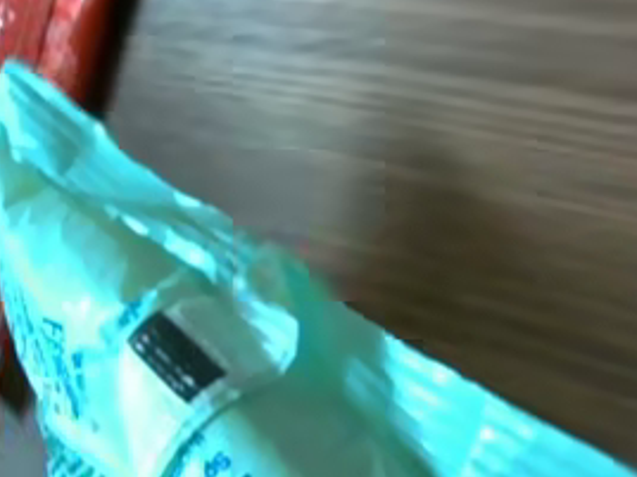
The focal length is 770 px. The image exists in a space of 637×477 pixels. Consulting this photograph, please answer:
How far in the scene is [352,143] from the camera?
0.14 meters

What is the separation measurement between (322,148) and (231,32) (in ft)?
0.09

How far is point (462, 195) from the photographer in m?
0.13

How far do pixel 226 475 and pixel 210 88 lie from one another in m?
0.09

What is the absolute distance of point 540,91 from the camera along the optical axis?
0.407ft

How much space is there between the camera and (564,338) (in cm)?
13.0

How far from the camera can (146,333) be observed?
81mm

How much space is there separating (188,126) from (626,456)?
0.10m

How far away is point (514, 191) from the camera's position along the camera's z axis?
129mm

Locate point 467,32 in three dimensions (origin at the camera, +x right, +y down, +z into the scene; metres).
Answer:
(0.023, -0.033, 0.127)

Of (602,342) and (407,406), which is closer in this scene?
(407,406)

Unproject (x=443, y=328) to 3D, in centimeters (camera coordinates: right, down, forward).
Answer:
(2.1, 1.6, 13.8)

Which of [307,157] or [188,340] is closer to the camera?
[188,340]

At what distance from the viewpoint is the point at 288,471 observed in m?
0.07

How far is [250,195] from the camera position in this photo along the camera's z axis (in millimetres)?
149

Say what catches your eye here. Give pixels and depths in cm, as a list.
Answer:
- crumpled packet [257,392]: 7.7 cm

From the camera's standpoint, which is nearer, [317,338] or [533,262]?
[317,338]
